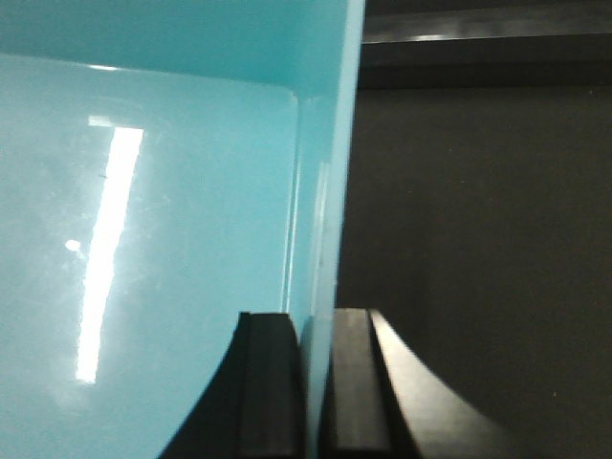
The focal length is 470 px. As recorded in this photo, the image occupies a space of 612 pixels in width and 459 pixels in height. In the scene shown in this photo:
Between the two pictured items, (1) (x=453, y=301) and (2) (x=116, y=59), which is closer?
(2) (x=116, y=59)

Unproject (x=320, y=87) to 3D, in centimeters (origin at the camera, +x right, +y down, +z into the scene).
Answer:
(0.6, -4.1, 15.3)

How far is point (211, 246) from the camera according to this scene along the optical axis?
20.2 cm

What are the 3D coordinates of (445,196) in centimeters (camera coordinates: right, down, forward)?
(18.1, -2.2, 60.0)

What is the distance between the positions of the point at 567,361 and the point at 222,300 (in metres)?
0.371

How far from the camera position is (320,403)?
3.40 inches

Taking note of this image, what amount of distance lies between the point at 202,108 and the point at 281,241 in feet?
0.236

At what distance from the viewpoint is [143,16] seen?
0.631 ft

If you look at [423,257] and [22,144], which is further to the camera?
[423,257]

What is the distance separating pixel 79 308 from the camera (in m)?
0.190

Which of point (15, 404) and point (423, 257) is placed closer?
point (15, 404)

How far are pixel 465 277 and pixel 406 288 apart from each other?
0.063 m

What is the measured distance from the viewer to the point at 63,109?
212 mm

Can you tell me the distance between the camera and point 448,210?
58.4cm

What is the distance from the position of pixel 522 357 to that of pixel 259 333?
414 millimetres

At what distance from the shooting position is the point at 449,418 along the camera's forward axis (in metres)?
0.073

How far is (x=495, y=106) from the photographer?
70.6cm

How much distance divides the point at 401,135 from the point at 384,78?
0.315 ft

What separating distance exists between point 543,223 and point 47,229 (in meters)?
0.514

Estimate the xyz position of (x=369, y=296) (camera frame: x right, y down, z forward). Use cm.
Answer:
(7.3, 9.1, 51.7)

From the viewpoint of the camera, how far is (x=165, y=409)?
185 millimetres

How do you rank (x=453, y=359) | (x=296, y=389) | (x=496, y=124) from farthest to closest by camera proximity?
(x=496, y=124)
(x=453, y=359)
(x=296, y=389)

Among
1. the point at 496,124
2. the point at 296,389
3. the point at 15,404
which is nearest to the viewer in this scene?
the point at 296,389
